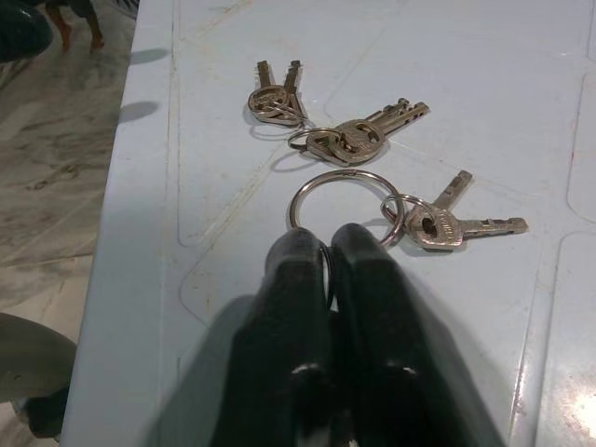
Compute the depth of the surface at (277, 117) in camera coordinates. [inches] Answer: From where the picture was taken, the surface at (277, 117) is about 7.3 inches away.
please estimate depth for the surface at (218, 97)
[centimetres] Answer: Seen from the camera, the surface at (218, 97) lies at a depth of 20.9 centimetres.
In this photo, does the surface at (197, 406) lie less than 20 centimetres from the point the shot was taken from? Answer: yes
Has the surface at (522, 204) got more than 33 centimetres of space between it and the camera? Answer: no
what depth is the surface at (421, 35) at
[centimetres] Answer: From where the picture was taken, the surface at (421, 35) is about 24.1 centimetres away.
